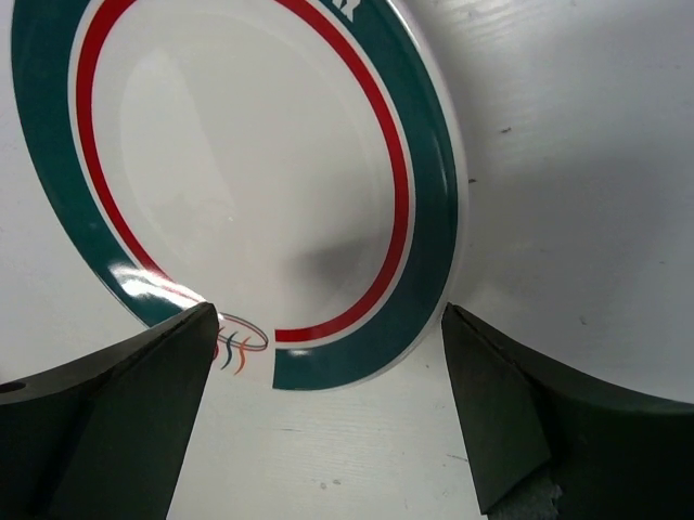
[request] Does reaching the top plate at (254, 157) mean moving the hand left or right?
[reply] Confirmed: left.
[request] Teleop check — nudging the hand 10 centimeters forward, would it still be short of the top plate?
[reply] no
